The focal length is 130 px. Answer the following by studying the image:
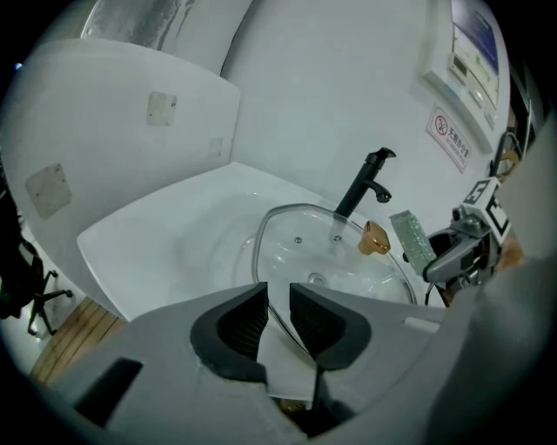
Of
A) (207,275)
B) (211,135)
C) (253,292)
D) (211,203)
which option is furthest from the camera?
(211,135)

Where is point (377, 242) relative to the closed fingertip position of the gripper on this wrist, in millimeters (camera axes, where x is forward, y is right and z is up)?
(21, 105, 27)

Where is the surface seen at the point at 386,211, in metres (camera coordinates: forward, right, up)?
(0.378, 0.369, 0.030)

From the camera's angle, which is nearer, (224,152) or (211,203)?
(211,203)

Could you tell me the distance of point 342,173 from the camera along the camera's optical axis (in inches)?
14.35

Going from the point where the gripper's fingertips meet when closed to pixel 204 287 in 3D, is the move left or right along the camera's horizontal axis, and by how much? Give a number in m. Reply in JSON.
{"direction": "left", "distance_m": 0.080}

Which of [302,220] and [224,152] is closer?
[302,220]

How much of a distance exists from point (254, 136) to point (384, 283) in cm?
58.7

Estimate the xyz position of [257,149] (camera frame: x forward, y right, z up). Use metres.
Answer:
(0.388, -0.071, 0.226)

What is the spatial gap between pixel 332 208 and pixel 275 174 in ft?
0.683

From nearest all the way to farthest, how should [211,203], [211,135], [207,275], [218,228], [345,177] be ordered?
[207,275], [218,228], [211,203], [211,135], [345,177]

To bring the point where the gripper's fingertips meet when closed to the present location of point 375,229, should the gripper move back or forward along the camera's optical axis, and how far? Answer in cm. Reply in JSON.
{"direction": "forward", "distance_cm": 4.6}

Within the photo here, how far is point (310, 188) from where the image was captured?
1.335 feet

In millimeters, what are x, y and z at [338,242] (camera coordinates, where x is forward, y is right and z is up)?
(305, 147, -54)

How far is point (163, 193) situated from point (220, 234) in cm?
12.8

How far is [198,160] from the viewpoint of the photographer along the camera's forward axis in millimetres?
286

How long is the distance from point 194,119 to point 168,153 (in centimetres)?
9.6

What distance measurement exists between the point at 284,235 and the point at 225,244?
16.0cm

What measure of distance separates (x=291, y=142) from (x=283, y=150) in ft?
0.121

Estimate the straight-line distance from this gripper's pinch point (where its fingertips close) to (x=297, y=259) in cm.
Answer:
21.1

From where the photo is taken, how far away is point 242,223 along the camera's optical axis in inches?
8.36

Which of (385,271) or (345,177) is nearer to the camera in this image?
(385,271)

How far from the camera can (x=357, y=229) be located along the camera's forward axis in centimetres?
30.3

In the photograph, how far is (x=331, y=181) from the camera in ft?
1.258

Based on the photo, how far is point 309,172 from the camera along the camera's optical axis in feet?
1.269

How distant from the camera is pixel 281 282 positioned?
0.271 m

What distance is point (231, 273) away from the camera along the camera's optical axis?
6.10 inches
